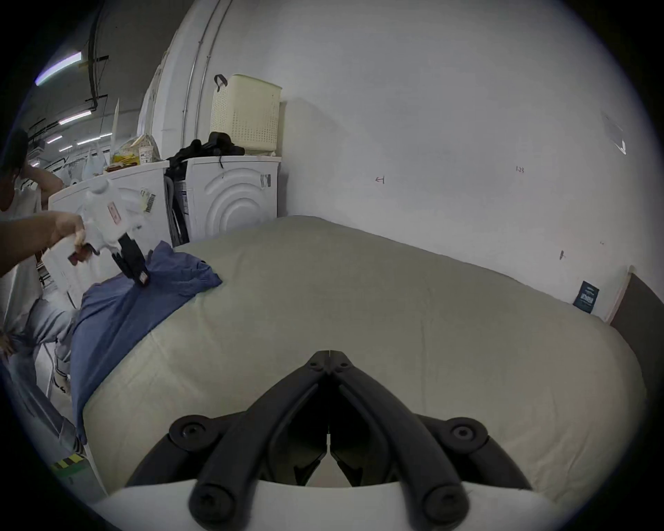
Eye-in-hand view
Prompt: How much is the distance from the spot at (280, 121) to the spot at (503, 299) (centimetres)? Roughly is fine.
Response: about 152cm

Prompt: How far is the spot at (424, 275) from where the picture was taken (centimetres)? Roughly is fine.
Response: about 56cm

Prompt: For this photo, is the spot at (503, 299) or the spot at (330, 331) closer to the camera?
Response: the spot at (330, 331)

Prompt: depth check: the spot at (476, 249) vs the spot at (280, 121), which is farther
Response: the spot at (280, 121)

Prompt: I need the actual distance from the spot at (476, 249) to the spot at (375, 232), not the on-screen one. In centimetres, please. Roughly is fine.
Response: about 51cm

